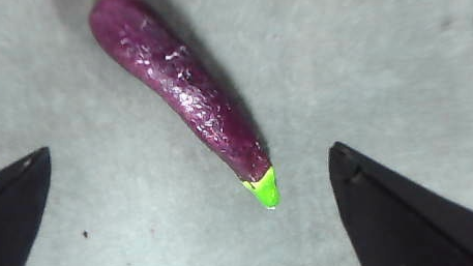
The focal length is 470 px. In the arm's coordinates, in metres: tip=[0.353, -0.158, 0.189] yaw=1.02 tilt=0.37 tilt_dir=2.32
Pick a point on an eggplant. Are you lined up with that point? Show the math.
Eggplant: pixel (179, 89)
Spot straight below the gripper: (164, 105)
Gap right in the picture ≈ 0.007 m
Gap up in the picture ≈ 0.012 m
Picture right, in the arm's axes = (cos(yaw), sin(yaw)) = (cos(1.02), sin(1.02)) = (0.523, 0.852)
Picture up, in the arm's axes = (-sin(yaw), cos(yaw)) = (-0.852, 0.523)
Move = gap right × picture right + gap up × picture up = 0.007 × (0.523, 0.852) + 0.012 × (-0.852, 0.523) = (-0.007, 0.012) m
New position = tip + move = (0.353, -0.158) + (-0.007, 0.012) = (0.346, -0.146) m
Distance to move = √((-0.007)² + 0.012²) = 0.014 m
Lined up (within 0.02 m)? 0.014 < 0.02, so yes
